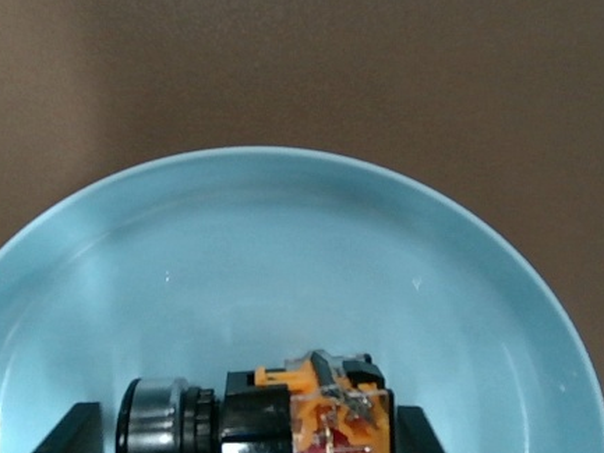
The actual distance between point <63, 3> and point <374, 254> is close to 0.108 m.
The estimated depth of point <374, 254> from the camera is 0.150 m.
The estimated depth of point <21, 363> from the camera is 0.147 m.
